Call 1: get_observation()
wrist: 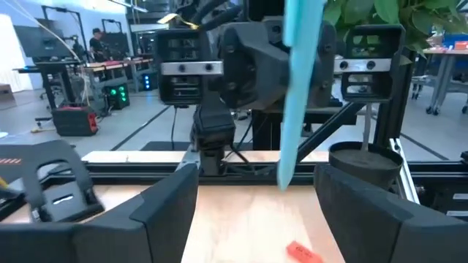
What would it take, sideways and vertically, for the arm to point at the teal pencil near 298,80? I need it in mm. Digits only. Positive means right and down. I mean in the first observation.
+18, -42
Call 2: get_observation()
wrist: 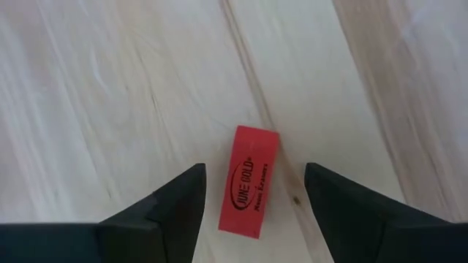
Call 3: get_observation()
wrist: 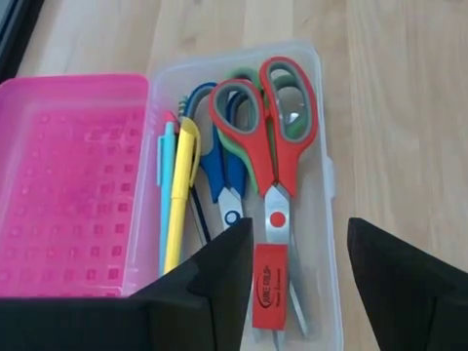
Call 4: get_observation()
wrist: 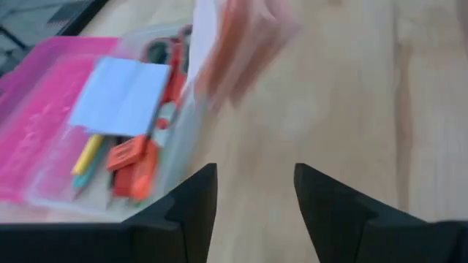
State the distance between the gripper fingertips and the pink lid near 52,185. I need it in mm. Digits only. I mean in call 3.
247
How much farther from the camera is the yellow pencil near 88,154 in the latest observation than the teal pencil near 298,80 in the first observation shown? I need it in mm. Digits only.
116
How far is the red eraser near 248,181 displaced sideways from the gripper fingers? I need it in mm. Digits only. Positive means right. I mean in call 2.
-4
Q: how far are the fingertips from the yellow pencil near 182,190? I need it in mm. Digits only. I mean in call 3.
138
